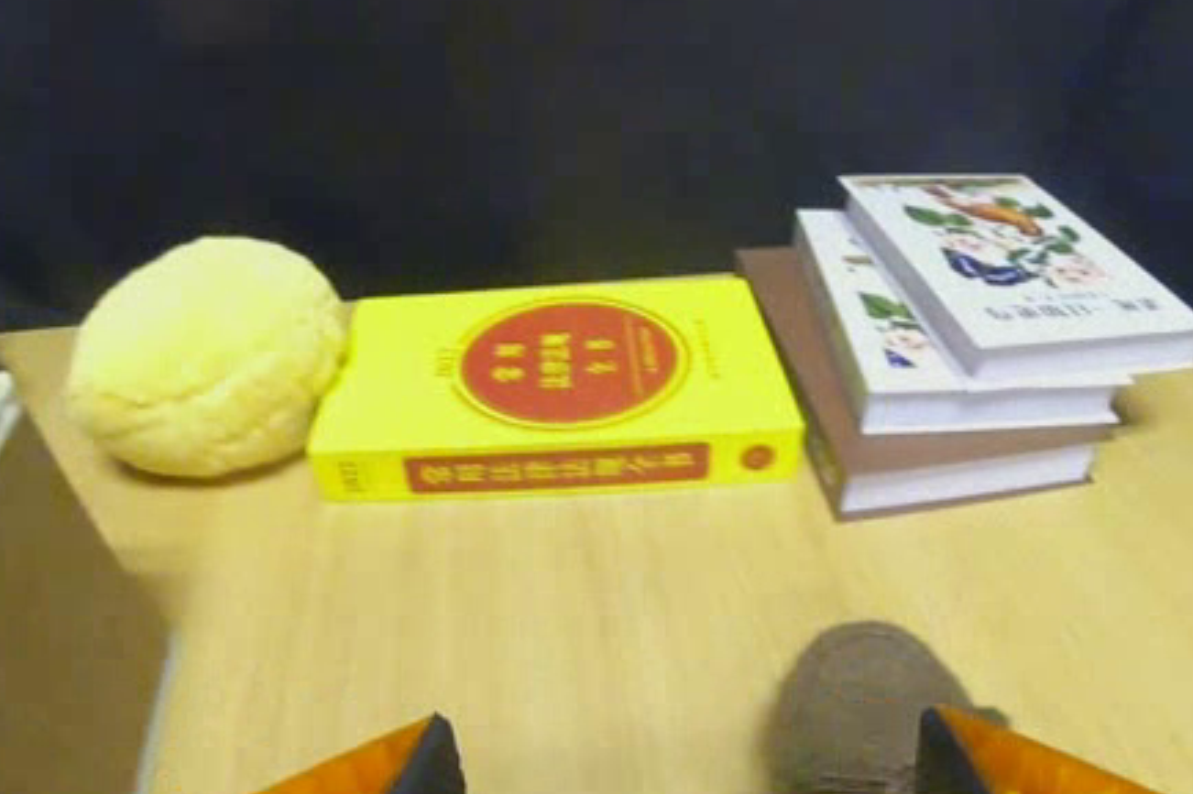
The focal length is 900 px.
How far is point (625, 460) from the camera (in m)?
0.46
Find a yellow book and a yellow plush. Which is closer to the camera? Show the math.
Yellow book: pixel (586, 388), depth ≈ 48.6 cm
Yellow plush: pixel (218, 325), depth ≈ 41.7 cm
Compare the depths: 41.7 < 48.6
Closer: yellow plush
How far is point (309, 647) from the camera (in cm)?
36.3
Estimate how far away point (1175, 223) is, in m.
0.75
